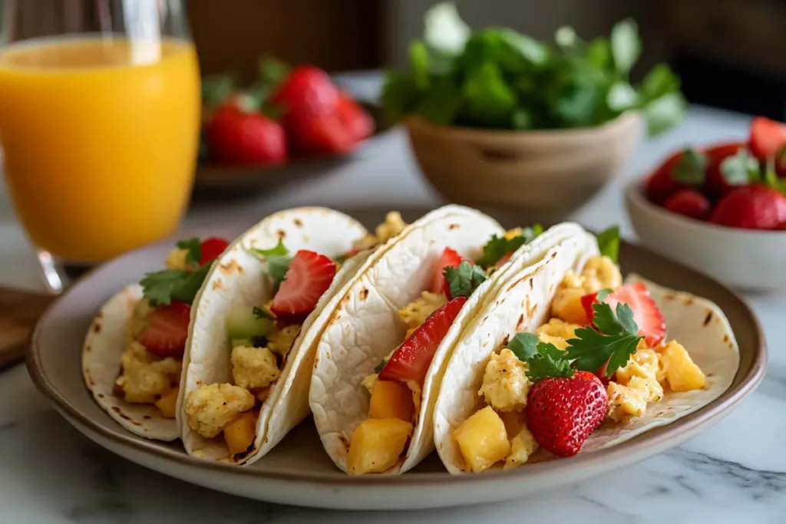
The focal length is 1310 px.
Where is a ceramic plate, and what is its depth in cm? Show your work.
Position in the image: (302, 446)
Edges: (38, 386), (726, 413)
Apparent size = √((726 − 38)² + (413 − 386)²) = 689 px
Physical size ≈ 26.7 cm
Distance = focal length × physical size ÷ apparent size = 1310 × 26.7 ÷ 689 = 50.8 cm
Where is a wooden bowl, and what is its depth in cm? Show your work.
Position in the image: (523, 164)
Edges: (421, 166), (623, 163)
Apparent size = √((623 − 421)² + (166 − 163)²) = 202 px
Physical size ≈ 11.9 cm
Distance = focal length × physical size ÷ apparent size = 1310 × 11.9 ÷ 202 = 77.2 cm
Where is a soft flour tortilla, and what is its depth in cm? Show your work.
Position in the image: (660, 413)
Edges: (444, 385), (733, 337)
Apparent size = √((733 − 444)² + (385 − 337)²) = 293 px
Physical size ≈ 12.2 cm
Distance = focal length × physical size ÷ apparent size = 1310 × 12.2 ÷ 293 = 54.5 cm
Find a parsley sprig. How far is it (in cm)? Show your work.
Position in the image: (582, 347)
Edges: (521, 360), (637, 331)
Apparent size = √((637 − 521)² + (360 − 331)²) = 120 px
Physical size ≈ 4.9 cm
Distance = focal length × physical size ÷ apparent size = 1310 × 4.9 ÷ 120 = 53.5 cm
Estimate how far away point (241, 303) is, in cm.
58.1
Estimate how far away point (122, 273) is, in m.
0.655
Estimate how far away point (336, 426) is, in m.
0.536
